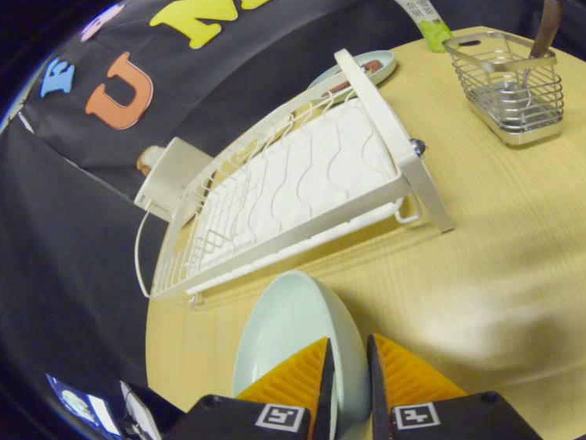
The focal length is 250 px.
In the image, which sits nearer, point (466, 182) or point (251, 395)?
point (251, 395)

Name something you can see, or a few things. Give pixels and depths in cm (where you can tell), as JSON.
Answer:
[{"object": "spoon", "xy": [544, 30]}, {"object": "wire basket", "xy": [513, 94]}, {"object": "pale plate", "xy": [291, 326]}, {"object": "bench", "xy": [546, 265], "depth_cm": 9.6}, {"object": "white dish rack", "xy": [305, 186], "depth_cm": 30.8}]

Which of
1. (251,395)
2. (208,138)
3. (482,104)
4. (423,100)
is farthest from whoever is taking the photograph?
(208,138)

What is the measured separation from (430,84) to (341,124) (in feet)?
0.523

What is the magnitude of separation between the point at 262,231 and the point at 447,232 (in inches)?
8.59

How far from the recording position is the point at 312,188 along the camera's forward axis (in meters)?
0.295

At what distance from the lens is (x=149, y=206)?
530mm

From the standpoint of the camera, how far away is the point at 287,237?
7.42 inches

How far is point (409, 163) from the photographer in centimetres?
10.8

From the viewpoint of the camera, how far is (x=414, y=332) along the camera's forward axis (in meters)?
0.138

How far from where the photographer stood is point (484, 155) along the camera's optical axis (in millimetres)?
173

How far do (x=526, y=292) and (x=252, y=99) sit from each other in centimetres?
82.3

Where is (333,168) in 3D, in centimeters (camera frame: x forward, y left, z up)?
(29.1, -4.5, 7.0)

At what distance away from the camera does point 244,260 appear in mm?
222

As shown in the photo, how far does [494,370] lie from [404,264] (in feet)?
0.373

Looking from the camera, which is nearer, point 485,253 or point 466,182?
point 485,253

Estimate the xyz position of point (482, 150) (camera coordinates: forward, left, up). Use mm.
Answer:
(177, -171, 82)

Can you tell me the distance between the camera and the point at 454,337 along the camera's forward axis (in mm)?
117
